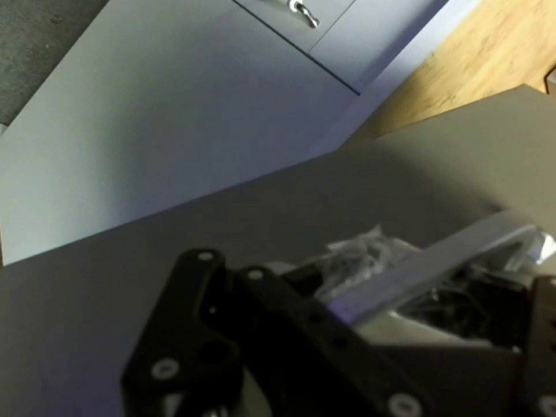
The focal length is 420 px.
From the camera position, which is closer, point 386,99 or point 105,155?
point 386,99

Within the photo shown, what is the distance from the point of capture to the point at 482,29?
37.4 centimetres

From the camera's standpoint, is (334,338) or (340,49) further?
(340,49)

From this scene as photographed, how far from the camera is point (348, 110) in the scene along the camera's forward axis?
36.7 centimetres

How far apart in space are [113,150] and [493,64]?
47.4cm

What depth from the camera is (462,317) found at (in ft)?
0.45

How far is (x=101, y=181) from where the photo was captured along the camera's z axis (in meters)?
0.58

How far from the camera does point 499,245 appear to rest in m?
0.14

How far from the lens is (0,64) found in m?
0.89

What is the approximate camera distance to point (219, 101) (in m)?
0.51

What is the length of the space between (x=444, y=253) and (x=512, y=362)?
57 mm

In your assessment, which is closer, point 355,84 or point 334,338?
point 334,338

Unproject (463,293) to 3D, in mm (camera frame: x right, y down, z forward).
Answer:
(61, 28, 138)

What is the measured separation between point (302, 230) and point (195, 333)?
0.315ft

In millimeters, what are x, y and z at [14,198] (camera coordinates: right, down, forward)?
(-426, -15, 702)

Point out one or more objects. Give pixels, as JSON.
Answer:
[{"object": "metal handle", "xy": [436, 261]}]

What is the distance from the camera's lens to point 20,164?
734mm

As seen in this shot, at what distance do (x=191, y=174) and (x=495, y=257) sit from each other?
15.34 inches
